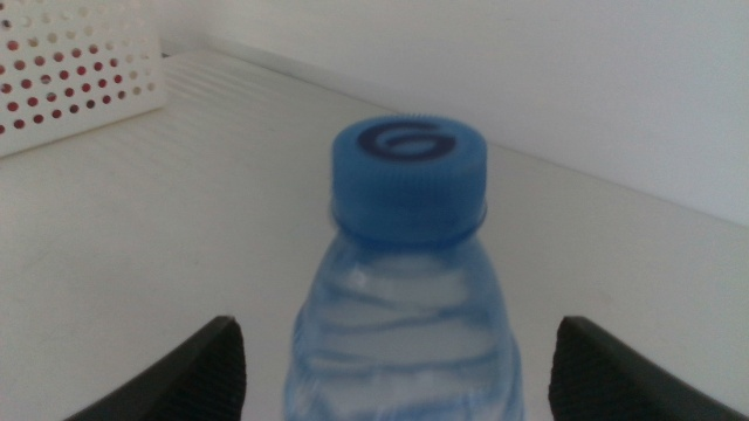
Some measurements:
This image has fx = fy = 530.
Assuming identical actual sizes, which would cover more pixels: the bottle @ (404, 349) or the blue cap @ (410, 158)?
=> the bottle
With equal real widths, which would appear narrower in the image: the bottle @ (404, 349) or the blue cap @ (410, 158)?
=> the blue cap
